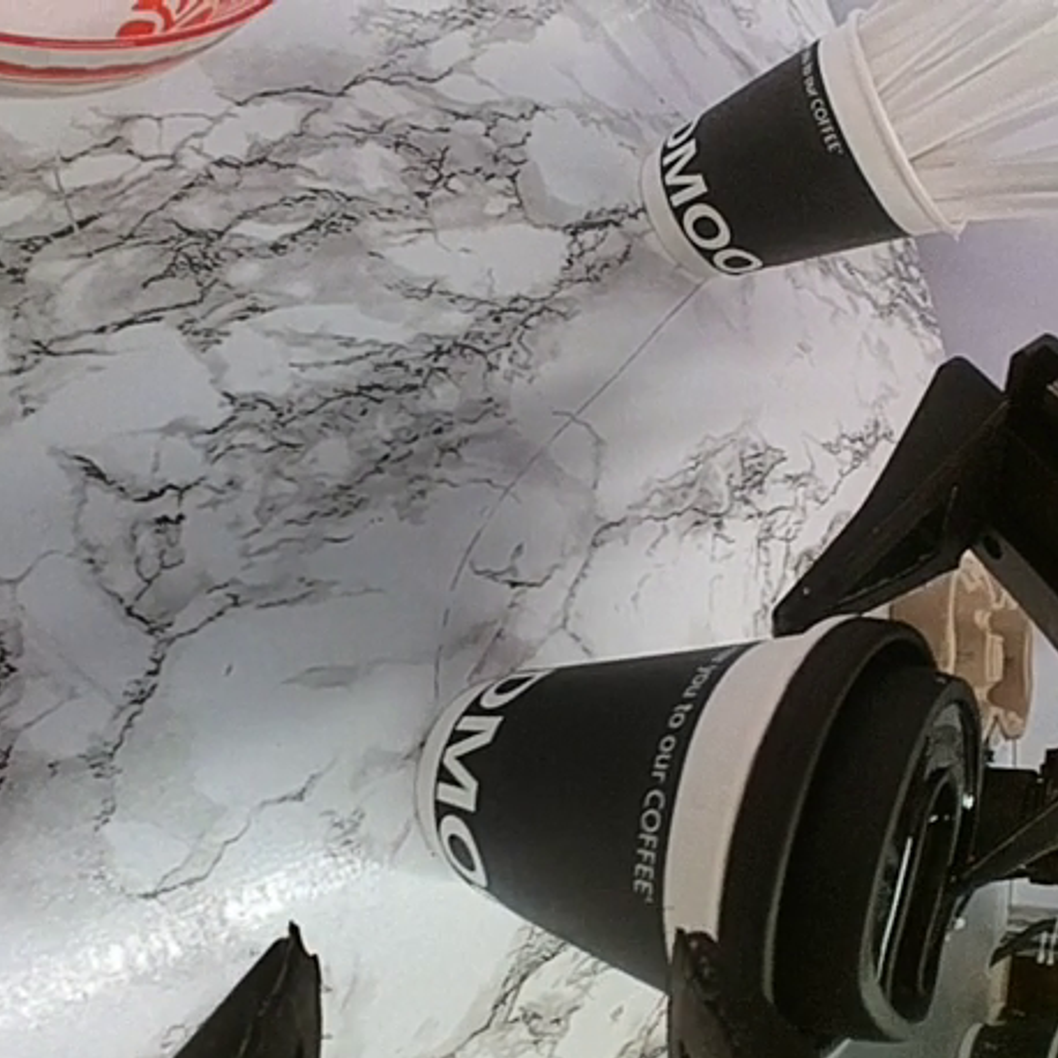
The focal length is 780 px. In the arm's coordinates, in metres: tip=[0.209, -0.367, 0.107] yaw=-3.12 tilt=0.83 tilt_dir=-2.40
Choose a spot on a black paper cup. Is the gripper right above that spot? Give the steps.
Black paper cup: pixel (791, 172)
Where the gripper would land: (226, 826)
Offset right in the picture ~ 0.158 m
Offset up in the picture ~ 0.197 m
Picture right, in the arm's axes = (cos(yaw), sin(yaw)) = (cos(-3.12), sin(-3.12)) = (-1.000, -0.022)
Picture up, in the arm's axes = (-sin(yaw), cos(yaw)) = (0.022, -1.000)
Move = offset right * picture right + offset up * picture up = 0.158 * (-1.000, -0.022) + 0.197 * (0.022, -1.000) = (-0.154, -0.200) m
New position = tip + move = (0.209, -0.367) + (-0.154, -0.200) = (0.055, -0.567) m
Distance to move = sqrt((-0.154)**2 + (-0.200)**2) = 0.252 m
Lined up (within 0.02 m)? 0.252 >= 0.02, so no
